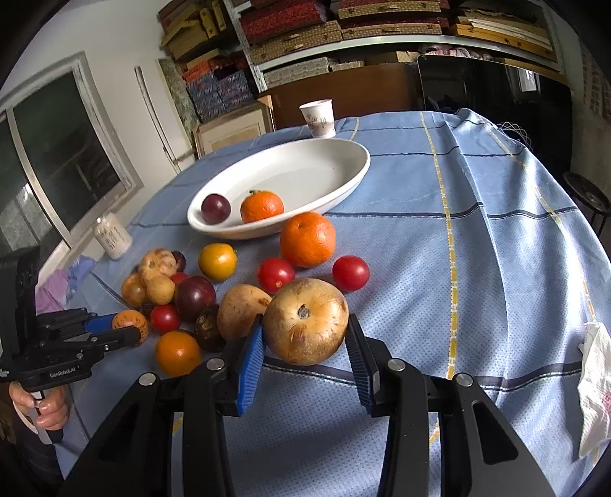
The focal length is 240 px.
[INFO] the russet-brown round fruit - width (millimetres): 41
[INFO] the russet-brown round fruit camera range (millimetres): 105
